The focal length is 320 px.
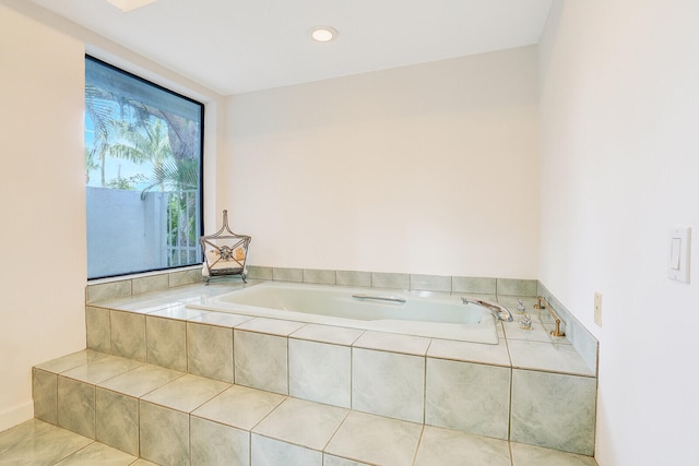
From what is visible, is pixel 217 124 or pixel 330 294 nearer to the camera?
pixel 330 294

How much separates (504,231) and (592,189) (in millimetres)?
1036

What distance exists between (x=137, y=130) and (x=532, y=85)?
9.42 feet

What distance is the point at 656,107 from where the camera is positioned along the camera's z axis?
750mm

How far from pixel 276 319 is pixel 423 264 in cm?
116

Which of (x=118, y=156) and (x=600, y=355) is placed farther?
(x=118, y=156)

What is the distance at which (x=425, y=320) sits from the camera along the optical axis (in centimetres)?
210

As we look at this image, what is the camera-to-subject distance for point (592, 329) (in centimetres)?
116

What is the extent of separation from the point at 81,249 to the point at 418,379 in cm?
210

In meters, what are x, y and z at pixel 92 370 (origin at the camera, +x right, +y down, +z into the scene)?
(-1.37, 0.73, 1.68)

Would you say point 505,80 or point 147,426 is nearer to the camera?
point 147,426

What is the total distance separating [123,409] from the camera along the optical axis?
145 cm

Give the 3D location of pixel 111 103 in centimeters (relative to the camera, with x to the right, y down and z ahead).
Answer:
(-169, -93, 225)

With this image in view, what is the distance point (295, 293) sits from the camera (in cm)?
252

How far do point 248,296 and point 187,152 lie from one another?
1.49 m

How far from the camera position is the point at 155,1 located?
5.61ft

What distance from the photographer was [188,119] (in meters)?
2.85

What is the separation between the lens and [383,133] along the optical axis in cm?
243

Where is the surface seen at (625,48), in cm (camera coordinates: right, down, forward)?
(79, -53, 90)

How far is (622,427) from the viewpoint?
905mm

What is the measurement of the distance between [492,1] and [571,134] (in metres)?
0.88

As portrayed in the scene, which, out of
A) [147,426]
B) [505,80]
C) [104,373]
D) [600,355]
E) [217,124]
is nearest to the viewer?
[600,355]

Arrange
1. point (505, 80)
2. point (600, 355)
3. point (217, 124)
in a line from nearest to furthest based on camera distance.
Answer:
point (600, 355) → point (505, 80) → point (217, 124)
